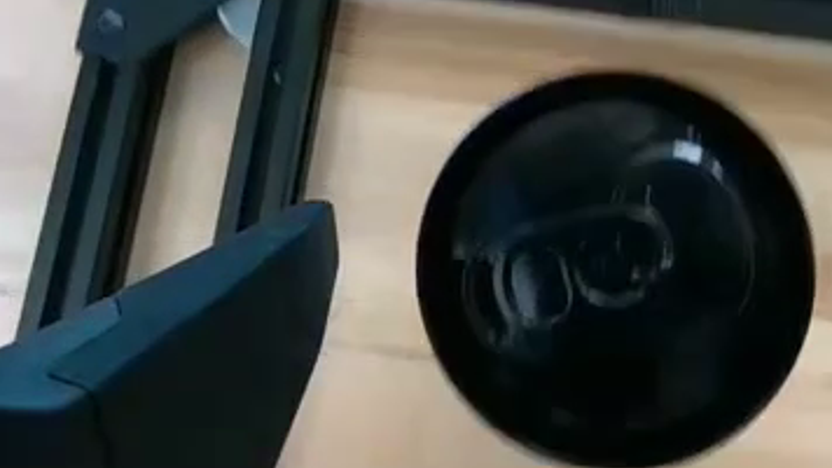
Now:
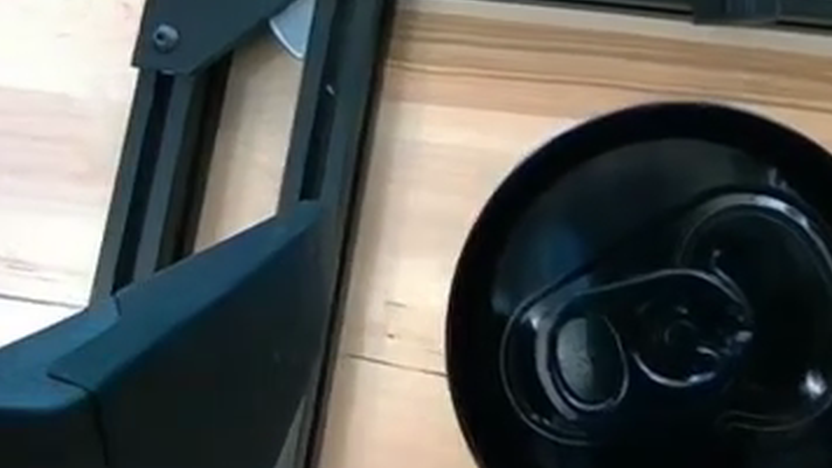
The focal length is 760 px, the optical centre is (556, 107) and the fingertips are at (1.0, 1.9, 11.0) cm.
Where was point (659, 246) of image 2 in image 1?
[599, 190]
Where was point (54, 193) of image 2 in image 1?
out of view
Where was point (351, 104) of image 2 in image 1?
[297, 91]
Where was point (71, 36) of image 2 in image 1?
[7, 19]
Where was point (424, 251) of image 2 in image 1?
[369, 232]
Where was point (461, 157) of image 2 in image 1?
[403, 144]
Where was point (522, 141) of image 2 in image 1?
[460, 127]
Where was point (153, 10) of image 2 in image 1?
out of view
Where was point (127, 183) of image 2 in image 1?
[68, 168]
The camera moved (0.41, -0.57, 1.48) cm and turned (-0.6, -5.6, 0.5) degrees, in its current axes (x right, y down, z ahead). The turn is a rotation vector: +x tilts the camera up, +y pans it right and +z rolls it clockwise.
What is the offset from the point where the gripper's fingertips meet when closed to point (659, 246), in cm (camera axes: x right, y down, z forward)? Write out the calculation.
Same point in image 1: (599, 190)
Lens distortion: small
With the camera's turn undone = (599, 190) rotated by (0.6, 5.6, -0.5) degrees = (675, 182)
Parallax in y = 182 − 246 = -64 px
Pixels from centre = 182 − 107 = 75 px
Depth = (focal length × move down − pixels from centre × move ahead) / parallax = (760 × (-0.57) − 75 × 1.48) / (-64) = (-433.2 − 111) / (-64) = -544.2 / (-64) = 8.5 cm
Right of the camera = (x − centre x) × depth / focal length = (659 − 556) × 8.5 / 760 = 1.2 cm
Down from the camera = (y − centre y) × depth / focal length = (246 − 107) × 8.5 / 760 = 1.6 cm
Offset = (right, down, depth) − fingertips = (1.2, 1.6, 8.5) − (1.0, 1.9, 11.0) = (0.2, -0.3, -2.5) cm
If I closed now, would that point be between the fingertips? maybe
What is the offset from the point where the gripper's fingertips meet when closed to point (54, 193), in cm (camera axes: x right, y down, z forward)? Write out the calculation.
Same point in image 1: out of view, so can't triangulate
Depth by eye ≈ 23.6 cm
Right of the camera ≈ -15.8 cm
Down from the camera ≈ 2.7 cm
Offset = (right, down, depth) − fingertips = (-15.8, 2.7, 23.6) − (1.0, 1.9, 11.0) = (-16.8, 0.8, 12.6) cm
If I closed now, would that point be between the fingertips? no
